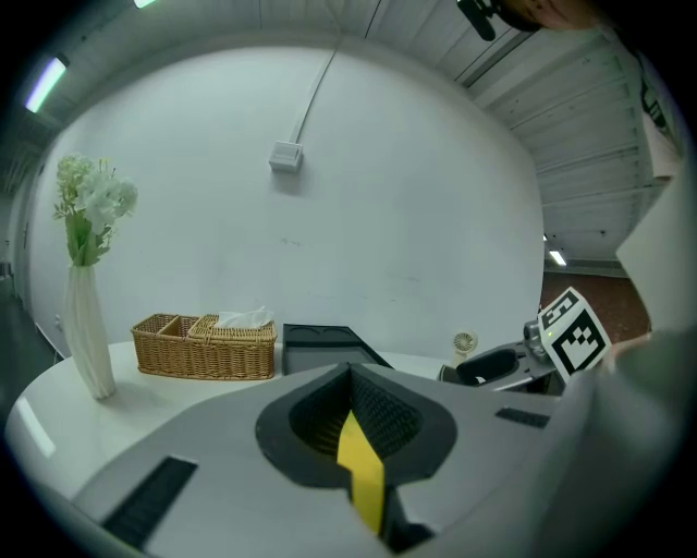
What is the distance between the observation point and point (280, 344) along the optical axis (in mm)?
451

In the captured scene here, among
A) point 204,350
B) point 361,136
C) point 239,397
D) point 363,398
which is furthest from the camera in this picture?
point 361,136

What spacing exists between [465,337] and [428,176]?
2.027ft

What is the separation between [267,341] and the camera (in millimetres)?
300

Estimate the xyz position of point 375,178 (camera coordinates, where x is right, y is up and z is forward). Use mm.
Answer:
(95, 365, 524)

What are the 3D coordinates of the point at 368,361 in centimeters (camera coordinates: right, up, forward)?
(4.7, -18.6, 35.6)

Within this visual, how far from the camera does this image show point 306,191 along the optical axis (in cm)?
47.8

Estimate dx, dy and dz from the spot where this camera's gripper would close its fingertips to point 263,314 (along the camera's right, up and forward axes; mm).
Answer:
(-211, -26, 251)

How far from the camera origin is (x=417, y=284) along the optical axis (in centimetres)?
58.7

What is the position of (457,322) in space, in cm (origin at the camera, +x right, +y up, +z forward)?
(49.2, -18.5, 65.0)

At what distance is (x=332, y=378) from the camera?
0.286 ft

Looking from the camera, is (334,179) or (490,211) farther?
(490,211)

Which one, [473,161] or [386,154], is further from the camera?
[473,161]

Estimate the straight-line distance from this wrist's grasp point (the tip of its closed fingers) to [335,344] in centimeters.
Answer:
31.0

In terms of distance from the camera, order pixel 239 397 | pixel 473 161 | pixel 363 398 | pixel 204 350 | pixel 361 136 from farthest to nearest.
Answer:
pixel 473 161 → pixel 361 136 → pixel 204 350 → pixel 363 398 → pixel 239 397

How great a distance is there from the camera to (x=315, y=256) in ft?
1.640

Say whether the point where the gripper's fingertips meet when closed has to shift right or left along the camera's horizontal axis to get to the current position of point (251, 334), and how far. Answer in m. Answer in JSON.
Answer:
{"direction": "left", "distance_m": 0.209}

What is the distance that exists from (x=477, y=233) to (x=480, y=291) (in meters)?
0.279

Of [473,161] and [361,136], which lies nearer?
[361,136]

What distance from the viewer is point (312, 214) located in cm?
48.8

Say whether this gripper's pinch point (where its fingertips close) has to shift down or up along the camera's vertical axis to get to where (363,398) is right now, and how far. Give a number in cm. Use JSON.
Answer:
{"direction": "down", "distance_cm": 1.8}

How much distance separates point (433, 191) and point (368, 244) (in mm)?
378

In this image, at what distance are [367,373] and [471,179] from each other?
976mm

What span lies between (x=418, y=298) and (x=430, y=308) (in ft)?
0.256

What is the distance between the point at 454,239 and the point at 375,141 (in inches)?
20.06

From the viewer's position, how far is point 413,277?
1.906ft

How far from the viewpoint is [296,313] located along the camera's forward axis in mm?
498
